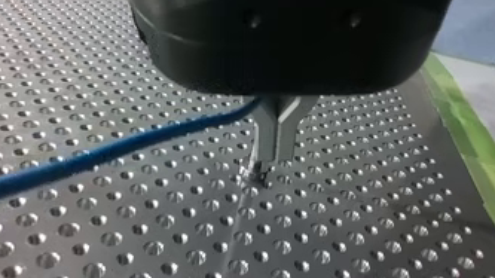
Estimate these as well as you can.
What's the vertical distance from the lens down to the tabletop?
approximately 152 millimeters
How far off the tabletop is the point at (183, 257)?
approximately 0 millimeters
